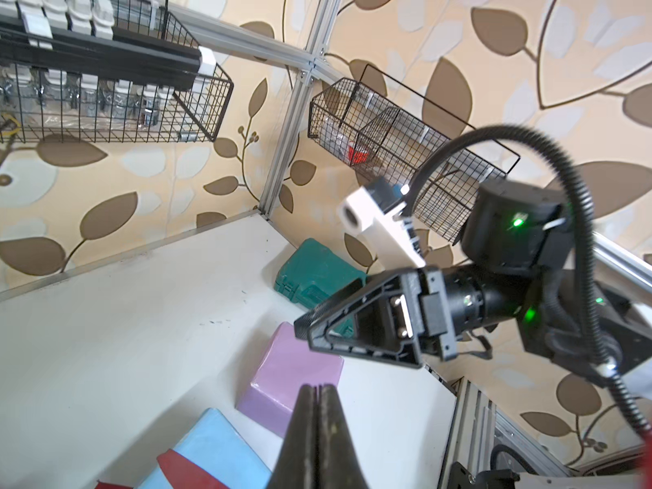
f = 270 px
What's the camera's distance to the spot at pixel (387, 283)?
about 203 mm
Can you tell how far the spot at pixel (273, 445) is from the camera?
about 428 mm
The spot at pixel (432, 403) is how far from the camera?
about 608 mm
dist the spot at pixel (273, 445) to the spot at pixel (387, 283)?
about 375 mm
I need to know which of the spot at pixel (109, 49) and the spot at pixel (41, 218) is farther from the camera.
the spot at pixel (41, 218)
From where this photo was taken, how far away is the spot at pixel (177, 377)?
about 437 mm
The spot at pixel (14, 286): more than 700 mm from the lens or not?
no
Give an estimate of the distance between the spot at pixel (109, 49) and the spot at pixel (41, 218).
about 347 mm
